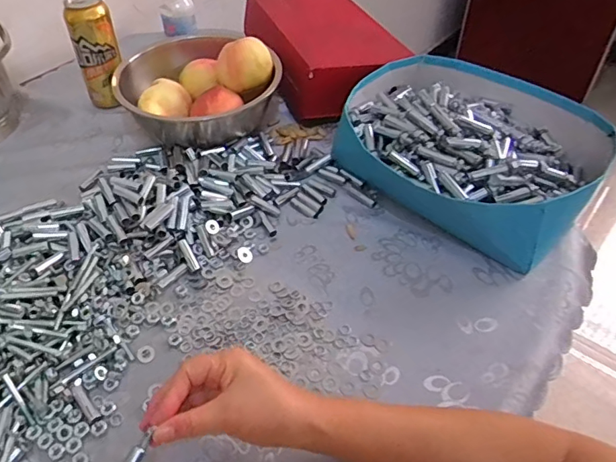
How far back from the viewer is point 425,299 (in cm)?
54.8

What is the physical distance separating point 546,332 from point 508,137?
222 mm

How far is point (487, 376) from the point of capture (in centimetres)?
49.2

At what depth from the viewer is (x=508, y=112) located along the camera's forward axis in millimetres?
685

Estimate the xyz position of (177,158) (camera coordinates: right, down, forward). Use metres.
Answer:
(-0.170, -0.095, 0.634)

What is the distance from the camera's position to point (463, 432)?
1.297 feet

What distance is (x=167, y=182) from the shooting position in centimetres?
59.2

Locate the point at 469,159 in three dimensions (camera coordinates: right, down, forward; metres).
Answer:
(0.178, -0.080, 0.567)

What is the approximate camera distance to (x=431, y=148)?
57.9 centimetres

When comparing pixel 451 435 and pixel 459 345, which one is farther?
pixel 459 345

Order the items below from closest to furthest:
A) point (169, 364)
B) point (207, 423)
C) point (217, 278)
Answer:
point (207, 423) < point (169, 364) < point (217, 278)

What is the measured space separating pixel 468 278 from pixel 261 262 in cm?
22.9

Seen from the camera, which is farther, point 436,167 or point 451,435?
point 436,167

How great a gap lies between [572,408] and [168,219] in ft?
3.815

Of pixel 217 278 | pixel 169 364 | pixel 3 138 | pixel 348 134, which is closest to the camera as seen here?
pixel 169 364

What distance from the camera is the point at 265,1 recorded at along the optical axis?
827mm

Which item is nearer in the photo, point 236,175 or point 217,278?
point 217,278

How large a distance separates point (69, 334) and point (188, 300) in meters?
0.122

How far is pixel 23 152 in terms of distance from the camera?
2.286ft

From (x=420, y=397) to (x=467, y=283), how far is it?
147mm

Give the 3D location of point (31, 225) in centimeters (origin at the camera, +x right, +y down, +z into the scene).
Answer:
(-32.0, -0.6, 55.2)

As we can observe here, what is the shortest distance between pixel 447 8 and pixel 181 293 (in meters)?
2.036

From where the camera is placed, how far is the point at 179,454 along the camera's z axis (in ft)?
1.409
